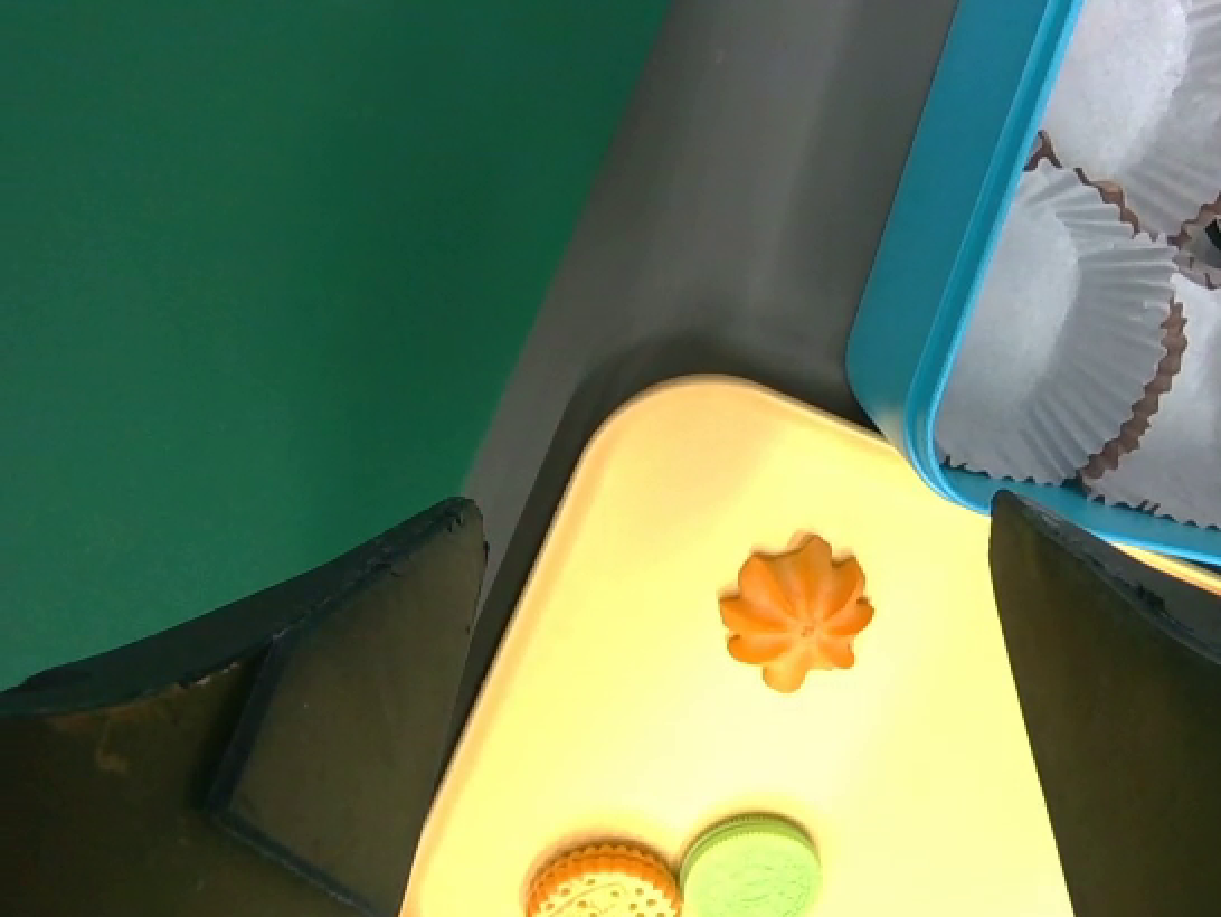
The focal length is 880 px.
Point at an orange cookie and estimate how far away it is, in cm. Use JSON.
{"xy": [604, 889], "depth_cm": 26.2}
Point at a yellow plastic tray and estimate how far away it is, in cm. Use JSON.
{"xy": [618, 725], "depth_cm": 25.4}
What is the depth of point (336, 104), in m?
0.181
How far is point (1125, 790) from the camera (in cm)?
9.6
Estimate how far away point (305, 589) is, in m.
0.100
